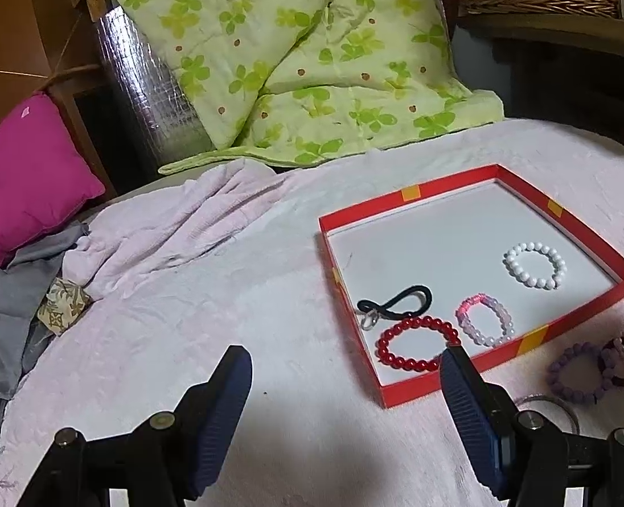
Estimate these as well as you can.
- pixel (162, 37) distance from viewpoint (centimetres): 76.8
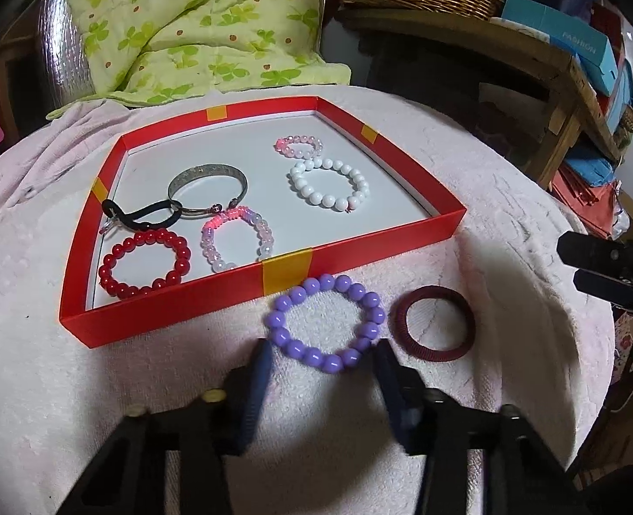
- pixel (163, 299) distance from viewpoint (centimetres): 10.9
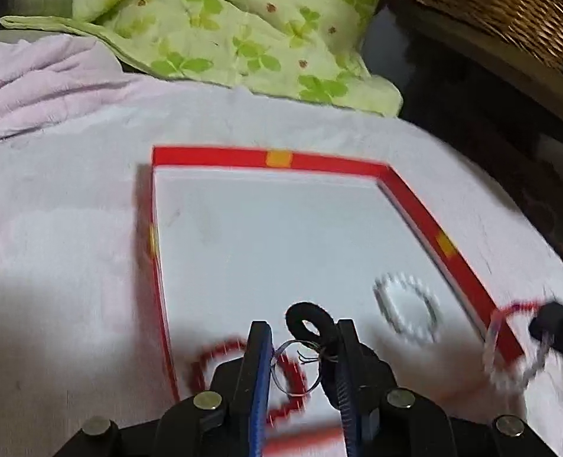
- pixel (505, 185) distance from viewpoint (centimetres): 82.9
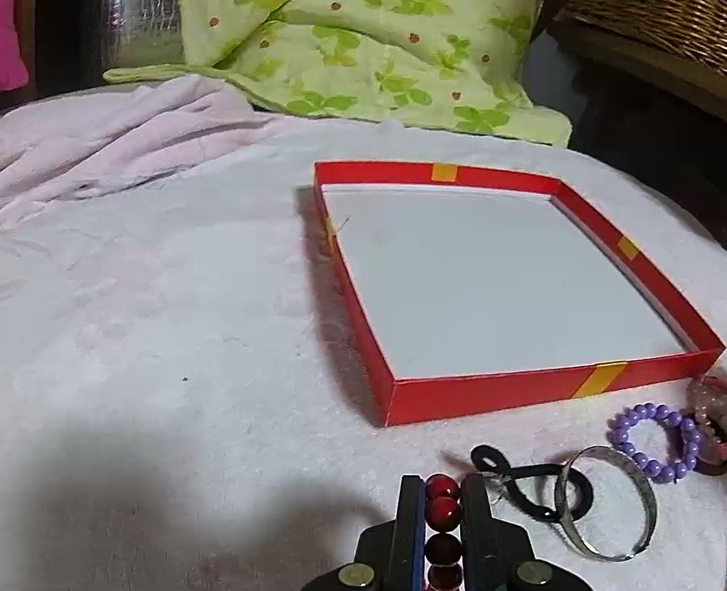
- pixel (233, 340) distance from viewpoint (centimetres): 25.4
